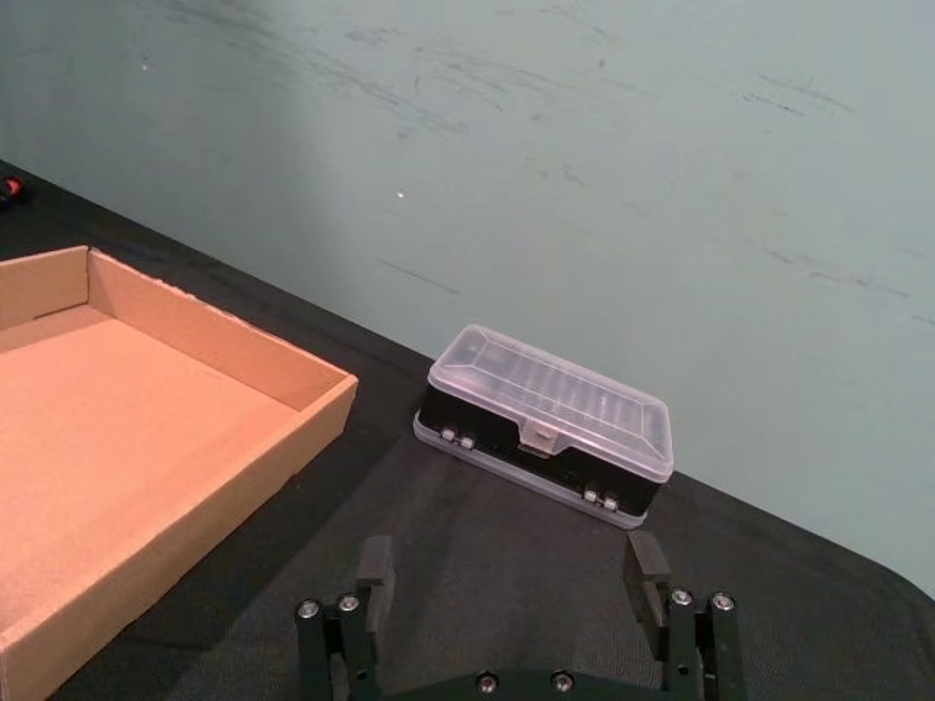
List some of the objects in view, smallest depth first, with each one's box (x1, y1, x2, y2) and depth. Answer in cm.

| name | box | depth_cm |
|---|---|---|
| brown cardboard box | [0, 247, 356, 701] | 30.0 |
| clear plastic storage box | [415, 326, 673, 527] | 33.5 |

